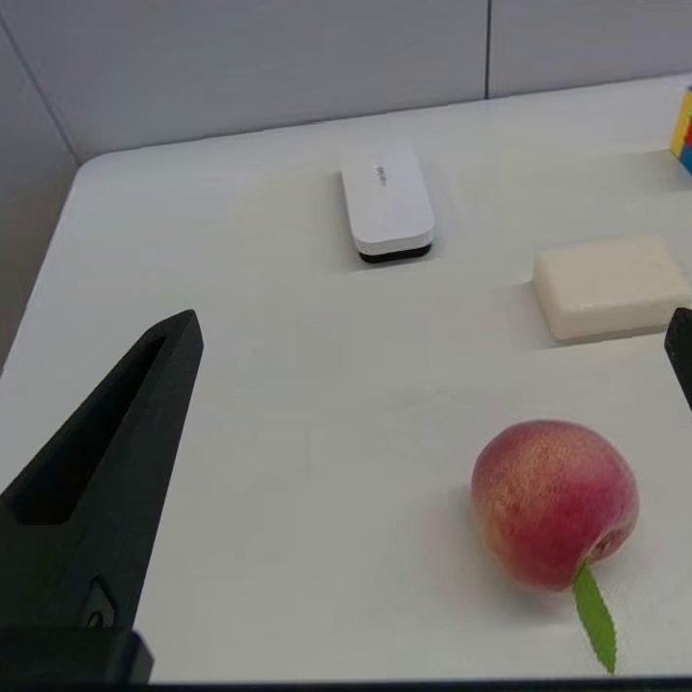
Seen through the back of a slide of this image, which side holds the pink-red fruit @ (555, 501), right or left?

left

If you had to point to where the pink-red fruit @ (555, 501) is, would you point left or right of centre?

right

